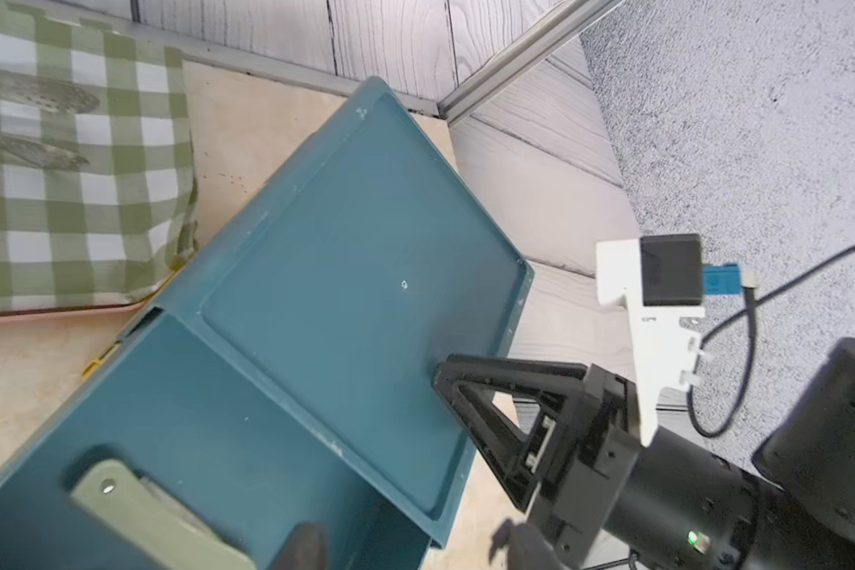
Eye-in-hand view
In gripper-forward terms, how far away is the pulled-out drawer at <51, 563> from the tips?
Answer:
68 millimeters
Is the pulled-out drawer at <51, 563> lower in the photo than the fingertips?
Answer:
yes
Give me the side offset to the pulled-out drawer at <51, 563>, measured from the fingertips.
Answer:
left: 149 millimeters
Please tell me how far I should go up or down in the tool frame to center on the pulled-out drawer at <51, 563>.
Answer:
down: 113 millimeters
